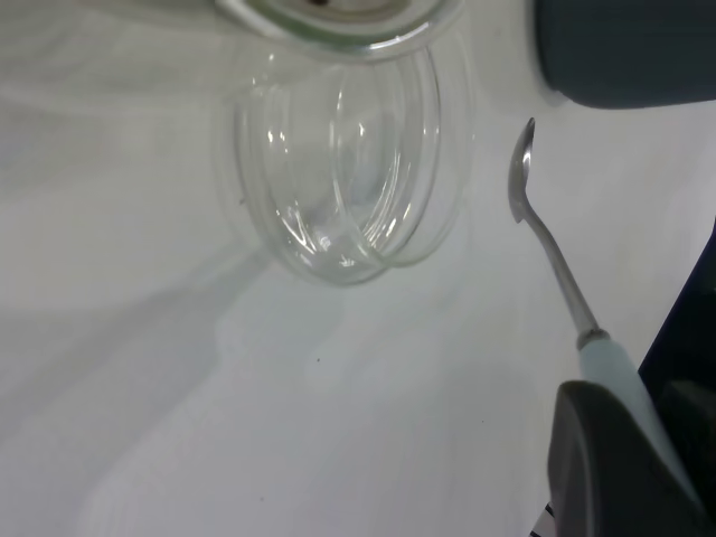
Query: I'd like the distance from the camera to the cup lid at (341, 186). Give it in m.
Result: About 0.21 m.
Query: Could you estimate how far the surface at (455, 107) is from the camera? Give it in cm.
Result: Depth: 27 cm.
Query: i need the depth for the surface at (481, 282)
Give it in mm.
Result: Somewhere near 306 mm.
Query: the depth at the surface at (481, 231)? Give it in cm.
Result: Depth: 30 cm.
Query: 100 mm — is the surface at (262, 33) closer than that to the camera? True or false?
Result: False.
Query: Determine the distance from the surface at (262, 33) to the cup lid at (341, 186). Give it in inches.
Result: The distance is about 2 in.
